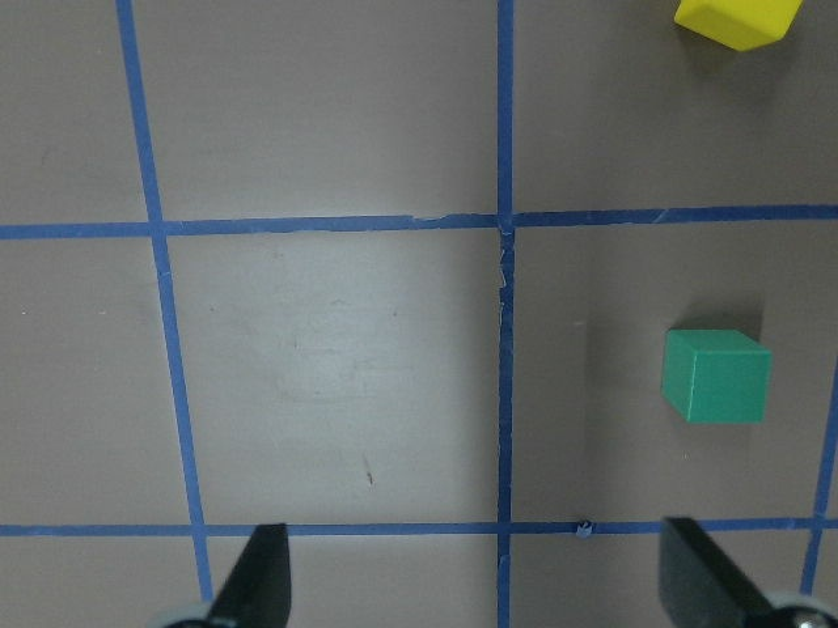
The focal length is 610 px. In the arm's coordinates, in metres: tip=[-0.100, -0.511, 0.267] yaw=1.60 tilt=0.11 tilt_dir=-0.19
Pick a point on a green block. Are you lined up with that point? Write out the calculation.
Green block: pixel (715, 374)
Spot straight below the gripper: (451, 313)
Offset right in the picture ~ 0.164 m
Offset up in the picture ~ -0.032 m
Picture right, in the arm's axes = (cos(yaw), sin(yaw)) = (cos(1.60), sin(1.60)) = (-0.029, 1.000)
Picture up, in the arm's axes = (-sin(yaw), cos(yaw)) = (-1.000, -0.029)
Move = offset right * picture right + offset up * picture up = 0.164 * (-0.029, 1.000) + (-0.032) * (-1.000, -0.029) = (0.027, 0.165) m
New position = tip + move = (-0.100, -0.511) + (0.027, 0.165) = (-0.073, -0.346) m
Length of the move = sqrt(0.027**2 + 0.165**2) = 0.167 m
Lined up (within 0.02 m)? 0.167 >= 0.02, so no
